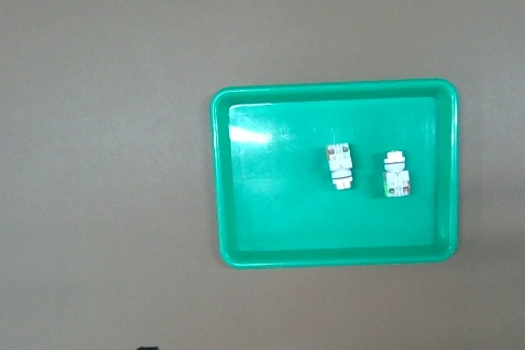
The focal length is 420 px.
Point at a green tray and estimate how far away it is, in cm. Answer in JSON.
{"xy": [283, 216], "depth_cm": 61.5}
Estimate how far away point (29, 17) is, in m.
0.58
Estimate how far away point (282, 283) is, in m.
0.63
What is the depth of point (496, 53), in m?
0.58
